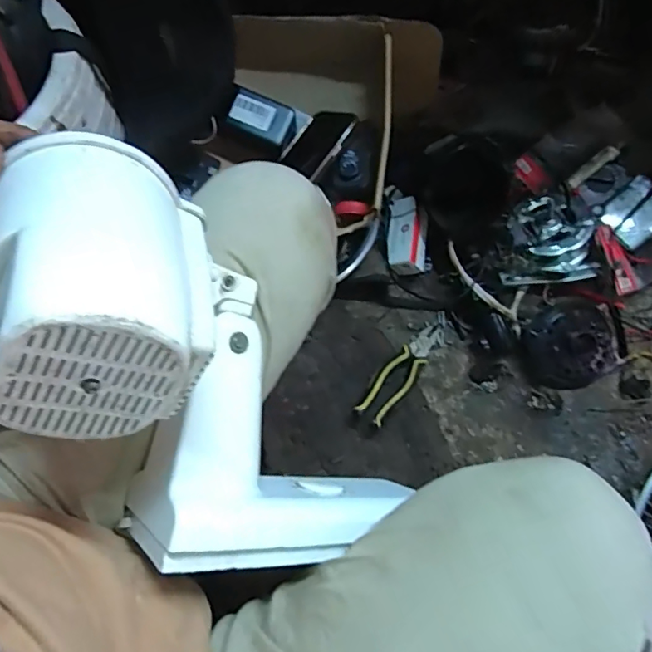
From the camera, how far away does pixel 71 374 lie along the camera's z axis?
0.771 ft

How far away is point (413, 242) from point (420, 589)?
0.53 m

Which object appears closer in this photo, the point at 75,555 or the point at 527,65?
the point at 75,555

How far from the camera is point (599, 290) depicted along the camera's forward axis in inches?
29.30

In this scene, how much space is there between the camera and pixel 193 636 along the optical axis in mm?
349

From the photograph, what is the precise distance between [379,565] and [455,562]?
51 millimetres

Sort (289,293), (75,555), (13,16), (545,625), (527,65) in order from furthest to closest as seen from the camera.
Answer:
(527,65) > (13,16) > (289,293) > (75,555) > (545,625)

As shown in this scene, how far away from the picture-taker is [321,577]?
0.37 meters

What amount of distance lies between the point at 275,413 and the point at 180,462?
0.37 metres

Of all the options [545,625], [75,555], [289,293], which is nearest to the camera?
[545,625]

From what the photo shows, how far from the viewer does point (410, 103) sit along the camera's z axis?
0.71 meters

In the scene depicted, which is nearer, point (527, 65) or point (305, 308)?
point (305, 308)

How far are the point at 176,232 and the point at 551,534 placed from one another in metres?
0.28

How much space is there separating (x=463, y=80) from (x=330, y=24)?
10.44 inches

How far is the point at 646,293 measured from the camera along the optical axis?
78.9 cm

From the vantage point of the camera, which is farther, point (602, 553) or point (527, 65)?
point (527, 65)

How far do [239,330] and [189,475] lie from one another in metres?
0.10

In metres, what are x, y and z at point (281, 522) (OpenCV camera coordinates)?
(-0.031, 0.137, 0.360)

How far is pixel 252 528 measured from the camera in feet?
1.13

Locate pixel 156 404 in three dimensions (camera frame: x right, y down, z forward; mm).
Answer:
(-89, 41, 269)

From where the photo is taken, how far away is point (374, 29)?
22.78 inches

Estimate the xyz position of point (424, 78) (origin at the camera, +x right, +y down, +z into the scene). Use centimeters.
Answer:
(12.9, -32.4, 67.2)

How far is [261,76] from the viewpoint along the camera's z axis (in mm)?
650
